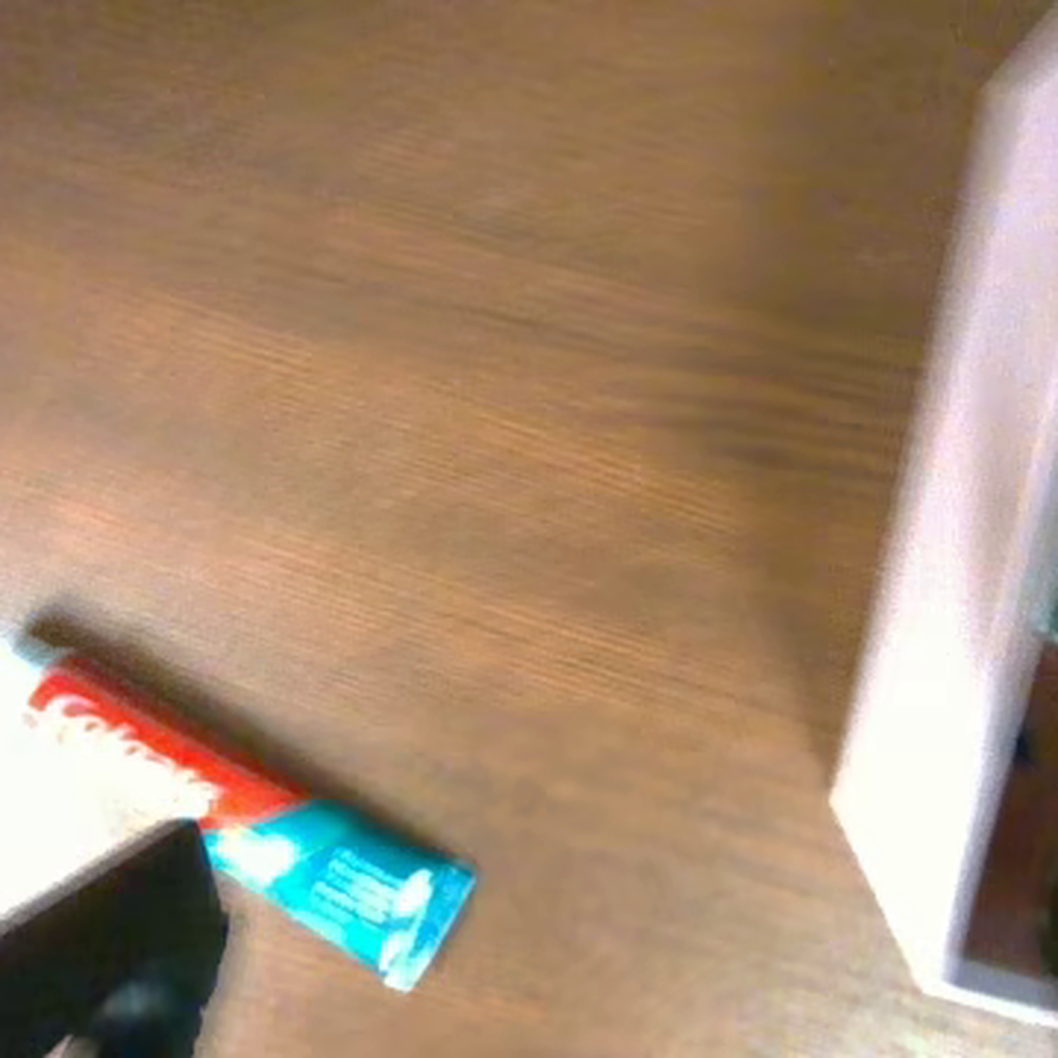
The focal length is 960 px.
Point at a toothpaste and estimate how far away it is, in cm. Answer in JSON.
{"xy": [362, 886], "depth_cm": 25.0}
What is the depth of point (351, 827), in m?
0.253
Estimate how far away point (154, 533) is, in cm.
25.6
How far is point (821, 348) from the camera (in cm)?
24.8
